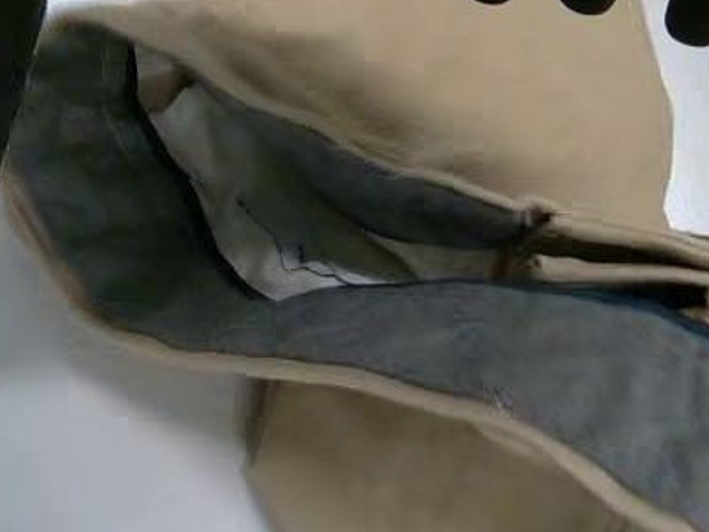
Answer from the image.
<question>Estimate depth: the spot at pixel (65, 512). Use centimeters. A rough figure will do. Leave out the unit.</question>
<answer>16</answer>
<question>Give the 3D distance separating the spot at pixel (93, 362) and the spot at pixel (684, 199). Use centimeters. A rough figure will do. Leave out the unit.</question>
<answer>45</answer>
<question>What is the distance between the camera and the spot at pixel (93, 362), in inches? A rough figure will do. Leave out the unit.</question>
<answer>7</answer>
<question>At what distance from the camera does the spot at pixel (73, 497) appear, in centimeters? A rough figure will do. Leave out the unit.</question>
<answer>17</answer>
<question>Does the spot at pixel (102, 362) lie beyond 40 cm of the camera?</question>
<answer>no</answer>
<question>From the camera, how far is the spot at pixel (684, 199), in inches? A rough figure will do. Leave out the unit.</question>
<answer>20</answer>
